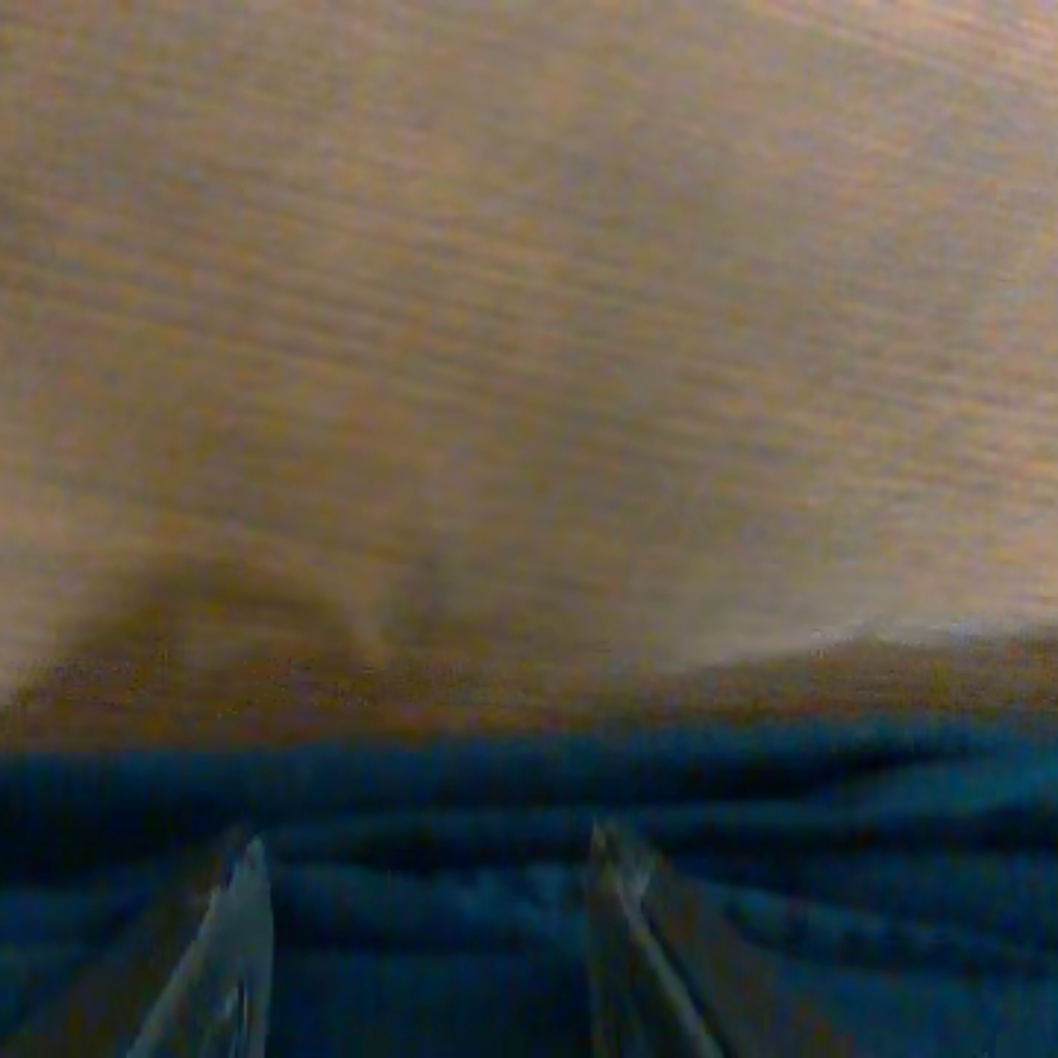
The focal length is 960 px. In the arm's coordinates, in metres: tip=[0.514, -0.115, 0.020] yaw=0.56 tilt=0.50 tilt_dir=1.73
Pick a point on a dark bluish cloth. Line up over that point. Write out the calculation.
Dark bluish cloth: pixel (1009, 894)
Going straight down, the gripper lands at: (378, 785)
Offset right in the image ≈ 0.098 m
Offset up in the image ≈ -0.021 m
Image right, in the arm's axes = (cos(yaw), sin(yaw)) = (cos(0.56), sin(0.56)) = (0.847, 0.531)
Image up, in the arm's axes = (-sin(yaw), cos(yaw)) = (-0.531, 0.847)
Move = offset right × image right + offset up × image up = 0.098 × (0.847, 0.531) + (-0.021) × (-0.531, 0.847) = (0.094, 0.034) m
Goal = tip + move = (0.514, -0.115) + (0.094, 0.034) = (0.608, -0.081) m
Length of the move = √(0.094² + 0.034²) = 0.100 m
Already lined up (within 0.02 m)? 0.100 ≥ 0.02, so no
